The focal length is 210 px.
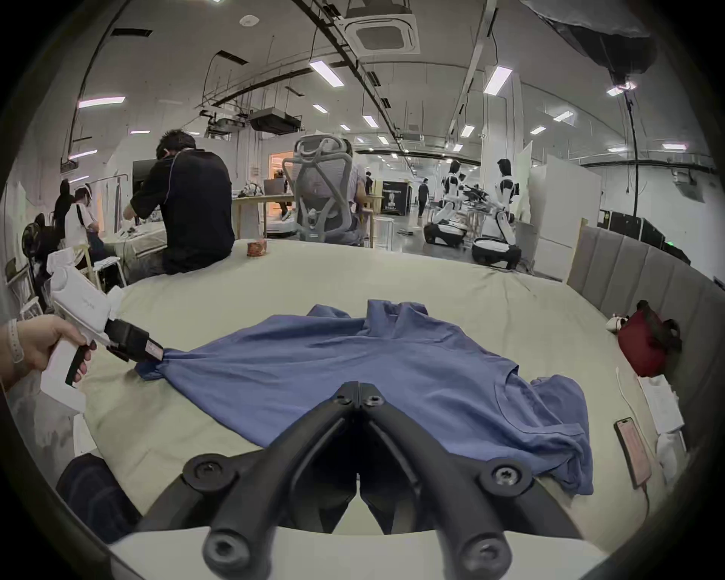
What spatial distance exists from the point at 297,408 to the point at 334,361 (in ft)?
0.321

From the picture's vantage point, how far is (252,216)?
2.308m

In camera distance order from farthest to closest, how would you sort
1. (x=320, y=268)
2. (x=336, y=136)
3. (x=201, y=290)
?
1. (x=336, y=136)
2. (x=320, y=268)
3. (x=201, y=290)

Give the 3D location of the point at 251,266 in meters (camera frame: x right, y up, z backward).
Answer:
(-0.432, 0.093, -0.762)

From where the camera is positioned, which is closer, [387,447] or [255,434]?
[387,447]

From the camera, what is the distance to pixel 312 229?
137.6cm

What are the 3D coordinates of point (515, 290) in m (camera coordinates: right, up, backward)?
(0.558, -0.001, -0.656)

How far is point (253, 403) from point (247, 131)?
7.030 metres

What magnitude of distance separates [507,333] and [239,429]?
0.545 m

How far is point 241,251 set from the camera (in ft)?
3.138

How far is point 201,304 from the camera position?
48.6 cm

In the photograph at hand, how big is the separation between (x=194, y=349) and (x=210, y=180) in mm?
708

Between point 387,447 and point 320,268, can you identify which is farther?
point 320,268

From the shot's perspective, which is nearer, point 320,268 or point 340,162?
point 320,268

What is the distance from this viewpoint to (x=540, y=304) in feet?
1.832

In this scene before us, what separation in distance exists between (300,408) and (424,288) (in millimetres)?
509

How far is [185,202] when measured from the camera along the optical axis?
57.2cm

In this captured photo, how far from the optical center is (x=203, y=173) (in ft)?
1.991

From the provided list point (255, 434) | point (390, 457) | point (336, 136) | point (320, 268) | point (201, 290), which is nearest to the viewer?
point (390, 457)

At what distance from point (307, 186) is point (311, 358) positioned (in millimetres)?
1232

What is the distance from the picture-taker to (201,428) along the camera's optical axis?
188mm

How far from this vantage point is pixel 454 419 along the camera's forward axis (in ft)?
0.733

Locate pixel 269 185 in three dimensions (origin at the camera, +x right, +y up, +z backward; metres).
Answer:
(-1.114, 1.255, -2.226)
